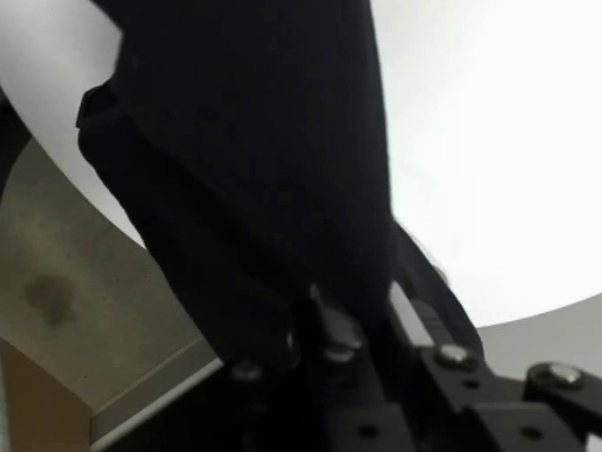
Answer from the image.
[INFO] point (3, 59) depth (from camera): 481 mm
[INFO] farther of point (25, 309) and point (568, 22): point (25, 309)
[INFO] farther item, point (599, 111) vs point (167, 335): point (167, 335)
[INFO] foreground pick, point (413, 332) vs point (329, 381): point (329, 381)
